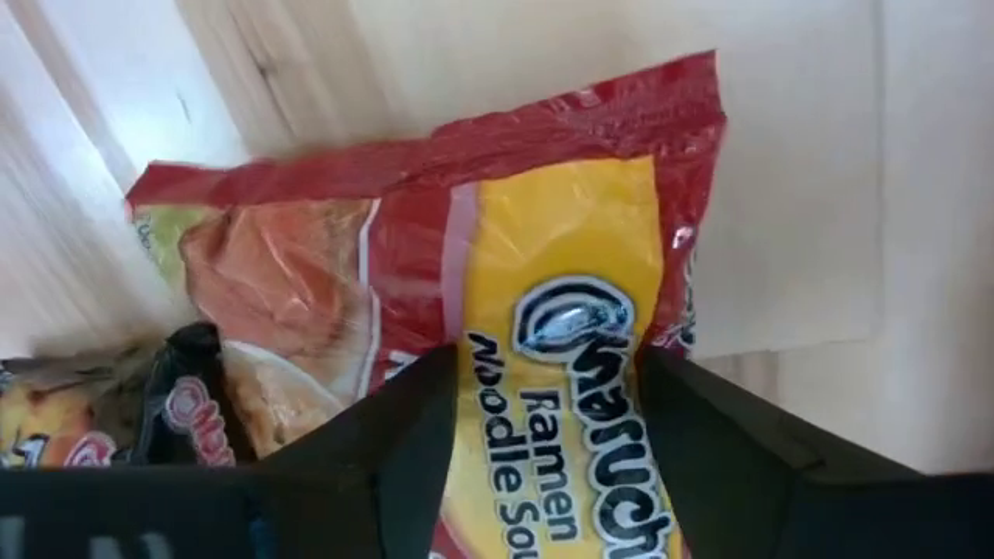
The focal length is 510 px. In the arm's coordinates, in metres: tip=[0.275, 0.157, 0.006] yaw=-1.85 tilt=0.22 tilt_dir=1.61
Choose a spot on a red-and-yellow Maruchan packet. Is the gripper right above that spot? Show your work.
Red-and-yellow Maruchan packet: pixel (513, 295)
Spot straight below the gripper: (552, 370)
Gap right in the image ≈ -0.006 m
Gap up in the image ≈ 0.023 m
Image right, in the arm's axes = (cos(yaw), sin(yaw)) = (cos(-1.85), sin(-1.85)) = (-0.276, -0.961)
Image up, in the arm's axes = (-sin(yaw), cos(yaw)) = (0.961, -0.276)
Move = gap right × image right + gap up × image up = -0.006 × (-0.276, -0.961) + 0.023 × (0.961, -0.276) = (0.024, -0.001) m
Target = tip + move = (0.275, 0.157) + (0.024, -0.001) = (0.299, 0.156) m
Distance to move = √(0.024² + (-0.001)²) = 0.024 m
Lined up (within 0.02 m)? 0.024 ≥ 0.02, so no
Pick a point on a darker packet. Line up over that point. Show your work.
Darker packet: pixel (177, 420)
Spot straight below the gripper: (552, 370)
Gap right in the image ≈ -0.081 m
Gap up in the image ≈ -0.012 m
Image right, in the arm's axes = (cos(yaw), sin(yaw)) = (cos(-1.85), sin(-1.85)) = (-0.276, -0.961)
Image up, in the arm's axes = (-sin(yaw), cos(yaw)) = (0.961, -0.276)
Move = gap right × image right + gap up × image up = -0.081 × (-0.276, -0.961) + (-0.012) × (0.961, -0.276) = (0.011, 0.081) m
Target = tip + move = (0.275, 0.157) + (0.011, 0.081) = (0.286, 0.238) m
Distance to move = √(0.011² + 0.081²) = 0.082 m
Lined up before moving (within 0.02 m)? 0.082 ≥ 0.02, so no
